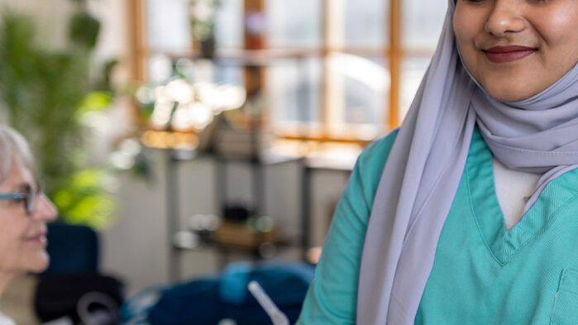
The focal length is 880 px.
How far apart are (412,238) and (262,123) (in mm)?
3946

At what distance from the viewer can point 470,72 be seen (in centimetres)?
117

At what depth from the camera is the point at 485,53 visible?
3.72ft

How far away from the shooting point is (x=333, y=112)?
519 cm

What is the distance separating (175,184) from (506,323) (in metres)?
4.56

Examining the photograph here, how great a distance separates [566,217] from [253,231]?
362 cm

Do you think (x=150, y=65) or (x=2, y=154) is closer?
(x=2, y=154)

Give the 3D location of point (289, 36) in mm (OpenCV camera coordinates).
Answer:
(0, -764, 5348)

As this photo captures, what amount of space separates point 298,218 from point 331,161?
39 centimetres

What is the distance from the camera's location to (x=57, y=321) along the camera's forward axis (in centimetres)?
249

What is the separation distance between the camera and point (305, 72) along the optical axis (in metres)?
5.22

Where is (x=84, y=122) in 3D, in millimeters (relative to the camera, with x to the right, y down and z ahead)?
(-1226, -238, 5284)

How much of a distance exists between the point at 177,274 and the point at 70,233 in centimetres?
191

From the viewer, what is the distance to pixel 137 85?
18.5 ft

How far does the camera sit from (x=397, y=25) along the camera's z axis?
16.1ft

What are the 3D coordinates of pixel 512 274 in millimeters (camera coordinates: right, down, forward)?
(284, 142, 1110)

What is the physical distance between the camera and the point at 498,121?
119 centimetres

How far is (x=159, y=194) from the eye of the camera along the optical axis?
18.4ft

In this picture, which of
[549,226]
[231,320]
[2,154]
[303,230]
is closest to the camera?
[549,226]

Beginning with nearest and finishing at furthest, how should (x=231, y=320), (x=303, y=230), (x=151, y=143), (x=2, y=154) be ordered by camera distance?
(x=2, y=154)
(x=231, y=320)
(x=303, y=230)
(x=151, y=143)

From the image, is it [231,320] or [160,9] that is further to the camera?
[160,9]

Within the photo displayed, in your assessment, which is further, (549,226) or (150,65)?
(150,65)

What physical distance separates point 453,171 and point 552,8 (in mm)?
269
